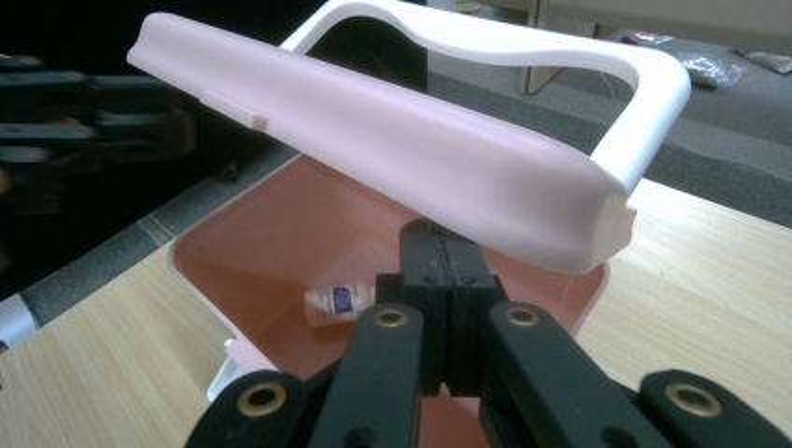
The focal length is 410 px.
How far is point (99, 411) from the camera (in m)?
0.310
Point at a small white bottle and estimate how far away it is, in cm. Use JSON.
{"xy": [333, 303], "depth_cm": 31.9}
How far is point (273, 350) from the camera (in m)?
0.328
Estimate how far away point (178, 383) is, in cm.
31.8
